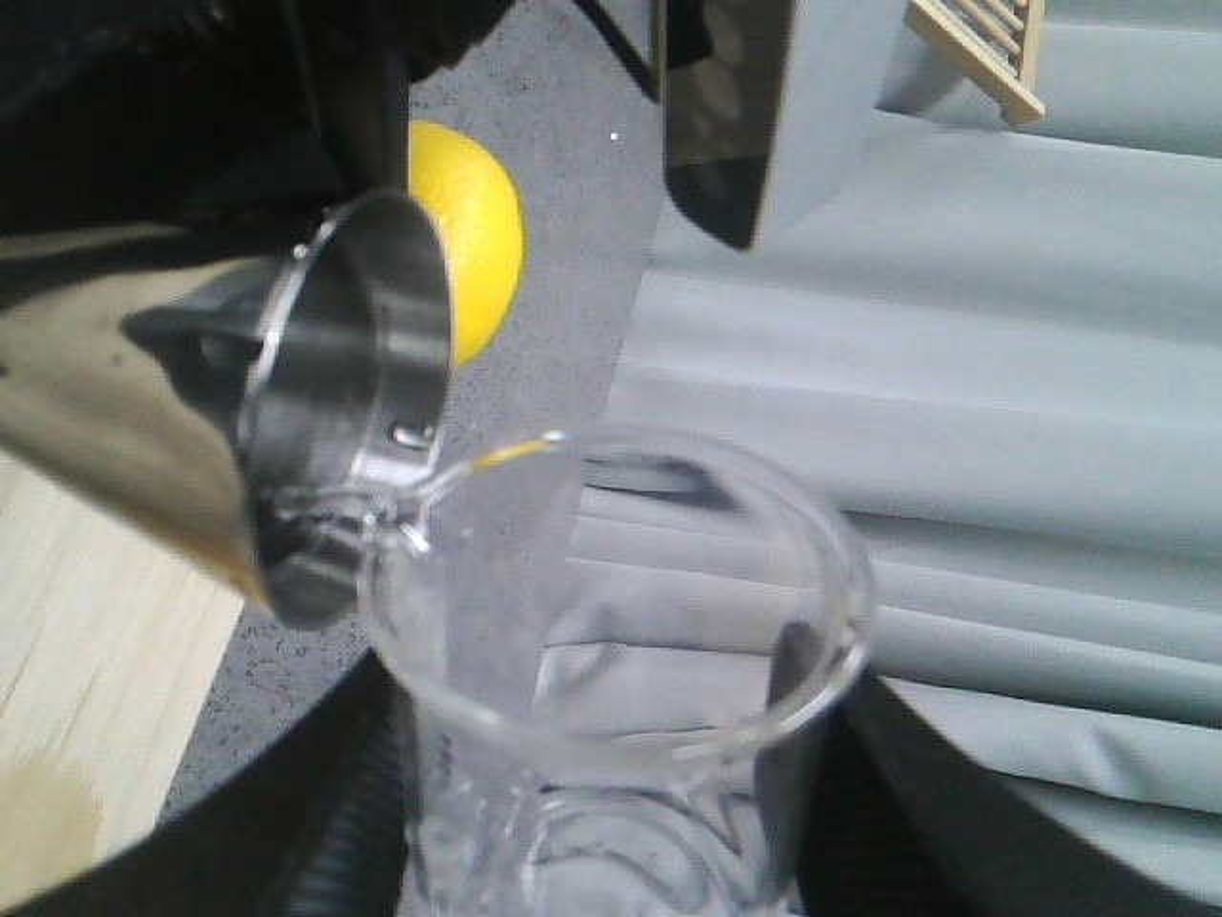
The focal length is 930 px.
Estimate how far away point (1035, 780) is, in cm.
54.3
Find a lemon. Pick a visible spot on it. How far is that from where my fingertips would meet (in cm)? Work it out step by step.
Where the fingertips would meet: pixel (623, 692), depth ~ 11.7 cm
Lemon: pixel (461, 182), depth ~ 28.6 cm
Ahead = object depth - fingertip depth = 28.6 - 11.7 = 16.9 cm
Right of the fingertips ~ -4.9 cm
Down from the fingertips ~ -11.0 cm
Distance = sqrt(ahead**2 + right**2 + down**2) = sqrt(16.9**2 + (-4.9)**2 + (-11.0)**2) = 20.8 cm
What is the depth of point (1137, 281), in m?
0.676
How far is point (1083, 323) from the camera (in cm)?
69.7
